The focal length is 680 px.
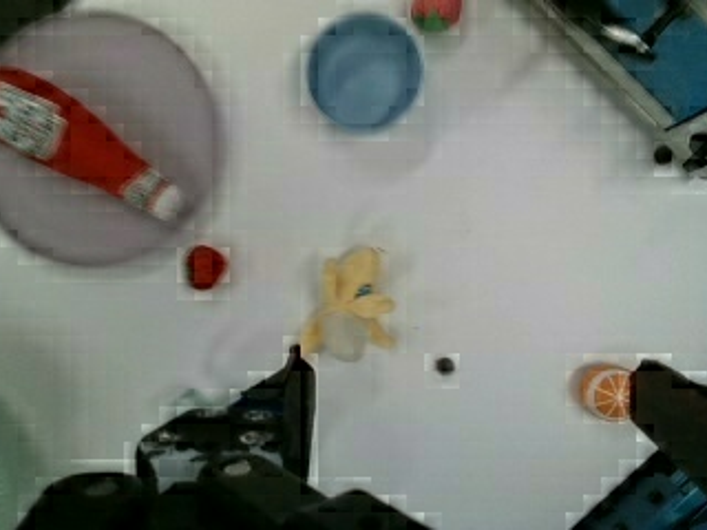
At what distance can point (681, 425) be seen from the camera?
0.491 feet

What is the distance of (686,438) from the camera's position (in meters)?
0.150

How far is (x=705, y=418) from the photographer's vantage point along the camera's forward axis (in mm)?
139

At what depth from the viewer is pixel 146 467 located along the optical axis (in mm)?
109

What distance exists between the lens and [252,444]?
4.53 inches
